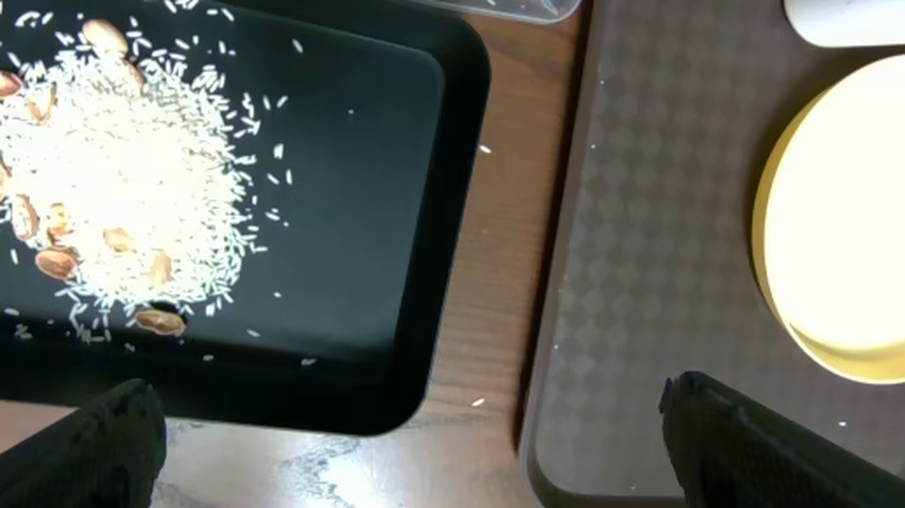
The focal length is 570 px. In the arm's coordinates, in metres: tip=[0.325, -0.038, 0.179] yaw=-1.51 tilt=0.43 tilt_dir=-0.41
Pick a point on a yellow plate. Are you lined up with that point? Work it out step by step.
Yellow plate: pixel (856, 233)
Spot straight below the gripper: (328, 246)
Gap right in the picture ≈ 0.306 m
Gap up in the picture ≈ 0.002 m
Picture right, in the arm's axes = (cos(yaw), sin(yaw)) = (cos(-1.51), sin(-1.51)) = (0.061, -0.998)
Picture up, in the arm's axes = (-sin(yaw), cos(yaw)) = (0.998, 0.061)
Move = gap right × picture right + gap up × picture up = 0.306 × (0.061, -0.998) + 0.002 × (0.998, 0.061) = (0.021, -0.305) m
Goal = tip + move = (0.325, -0.038) + (0.021, -0.305) = (0.346, -0.343) m
Distance to move = √(0.021² + (-0.305)²) = 0.306 m
Lined up (within 0.02 m)? 0.306 ≥ 0.02, so no
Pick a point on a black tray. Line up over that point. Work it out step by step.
Black tray: pixel (382, 83)
Spot straight below the gripper: (328, 246)
Gap right in the picture ≈ 0.026 m
Gap up in the picture ≈ 0.079 m
Picture right, in the arm's axes = (cos(yaw), sin(yaw)) = (cos(-1.51), sin(-1.51)) = (0.061, -0.998)
Picture up, in the arm's axes = (-sin(yaw), cos(yaw)) = (0.998, 0.061)
Move = gap right × picture right + gap up × picture up = 0.026 × (0.061, -0.998) + 0.079 × (0.998, 0.061) = (0.080, -0.021) m
Goal = tip + move = (0.325, -0.038) + (0.080, -0.021) = (0.405, -0.059) m
Distance to move = √(0.080² + (-0.021)²) = 0.083 m
Lined up before the move (within 0.02 m)? 0.083 ≥ 0.02, so no
